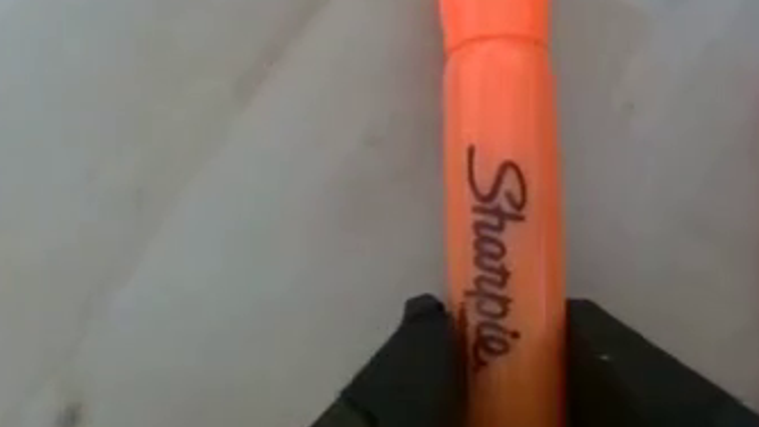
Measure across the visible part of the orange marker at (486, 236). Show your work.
Real size ≈ 1.5 cm
Edges: (445, 238), (561, 235)
Size in the image = √((561 − 445)² + (238 − 235)²) = 116 px
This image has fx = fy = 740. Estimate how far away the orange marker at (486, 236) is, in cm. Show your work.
Distance from the camera = focal length × real size / size in the image = 740 × 1.5 / 116 = 9.6 cm
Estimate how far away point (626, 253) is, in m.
0.10
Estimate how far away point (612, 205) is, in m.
0.10
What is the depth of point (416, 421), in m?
0.07
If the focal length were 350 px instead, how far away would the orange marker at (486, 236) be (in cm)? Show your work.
Distance from the camera = focal length × real size / size in the image = 350 × 1.5 / 116 = 4.5 cm
